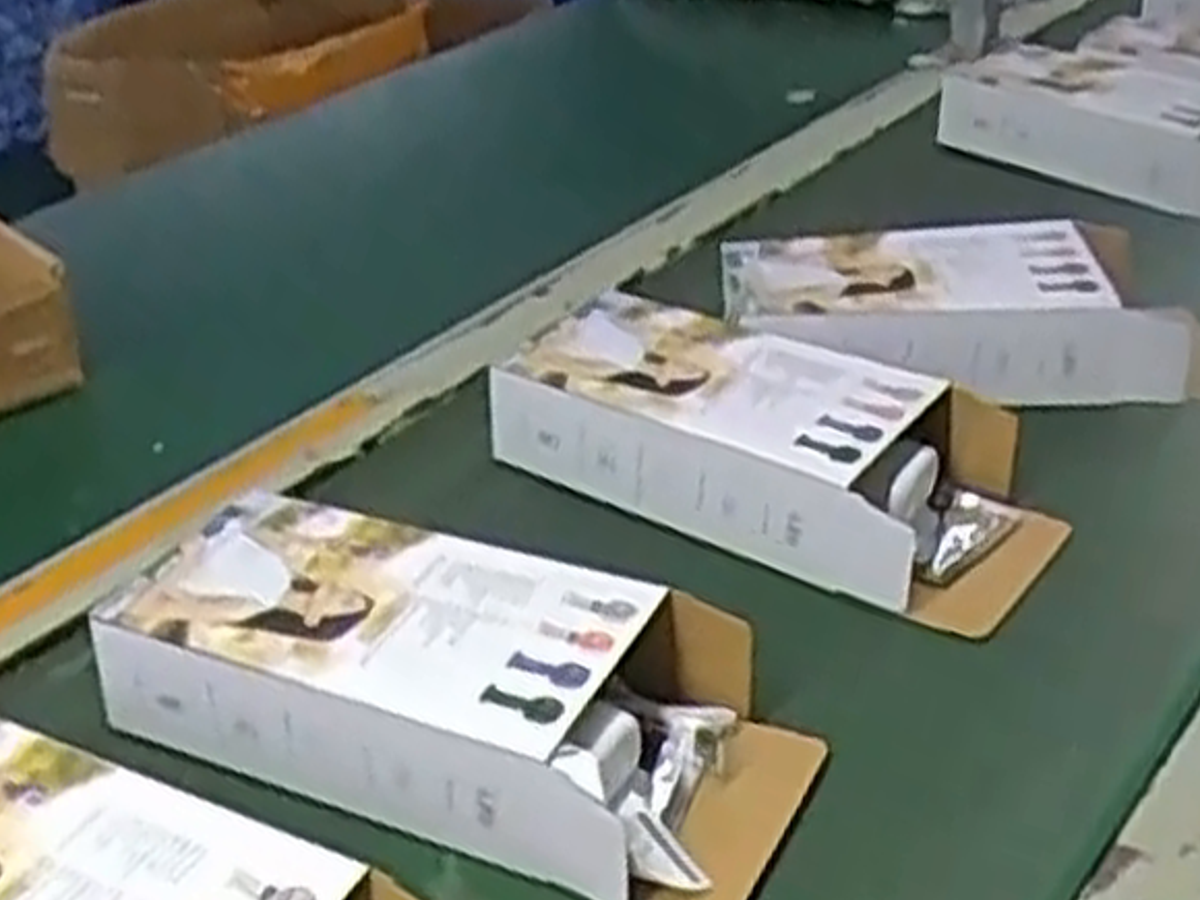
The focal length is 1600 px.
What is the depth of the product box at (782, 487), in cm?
72.6
